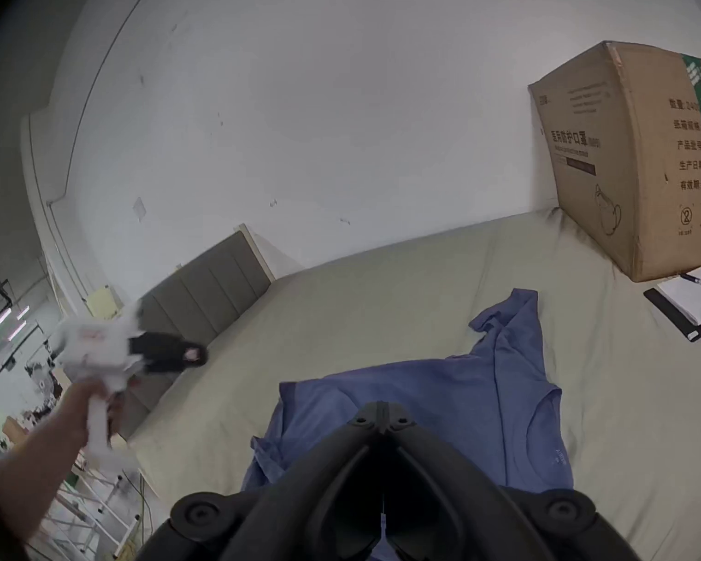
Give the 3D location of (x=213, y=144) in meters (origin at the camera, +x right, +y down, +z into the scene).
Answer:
(-0.782, -0.762, 1.227)

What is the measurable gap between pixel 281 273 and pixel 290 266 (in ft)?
0.292

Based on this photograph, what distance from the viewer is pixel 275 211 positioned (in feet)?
4.311

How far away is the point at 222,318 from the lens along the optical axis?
45.69 inches

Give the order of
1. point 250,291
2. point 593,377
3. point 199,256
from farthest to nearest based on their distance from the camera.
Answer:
point 250,291 → point 199,256 → point 593,377

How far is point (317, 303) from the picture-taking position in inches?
36.28

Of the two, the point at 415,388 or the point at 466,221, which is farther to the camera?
the point at 466,221

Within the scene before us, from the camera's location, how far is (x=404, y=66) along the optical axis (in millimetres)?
771

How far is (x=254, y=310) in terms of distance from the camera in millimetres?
1186

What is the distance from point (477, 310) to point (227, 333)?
101.4 cm

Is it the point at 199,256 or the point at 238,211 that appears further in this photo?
the point at 238,211

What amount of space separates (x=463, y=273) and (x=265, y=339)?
66.1 centimetres

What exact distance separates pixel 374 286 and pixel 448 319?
0.347 meters

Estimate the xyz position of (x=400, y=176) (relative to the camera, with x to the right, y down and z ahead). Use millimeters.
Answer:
(198, -428, 1010)

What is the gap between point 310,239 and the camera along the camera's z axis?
4.337ft

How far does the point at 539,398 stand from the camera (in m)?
0.265

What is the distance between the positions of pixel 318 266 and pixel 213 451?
1.023 metres

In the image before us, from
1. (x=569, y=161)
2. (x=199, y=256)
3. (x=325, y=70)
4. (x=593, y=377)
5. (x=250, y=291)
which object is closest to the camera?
(x=593, y=377)

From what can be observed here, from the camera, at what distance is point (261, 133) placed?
3.651ft

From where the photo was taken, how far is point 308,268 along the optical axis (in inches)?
55.71

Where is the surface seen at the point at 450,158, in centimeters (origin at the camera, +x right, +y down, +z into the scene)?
(37.4, -47.8, 89.9)

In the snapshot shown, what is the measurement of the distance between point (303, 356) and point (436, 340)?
0.345m

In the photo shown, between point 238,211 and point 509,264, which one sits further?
point 238,211
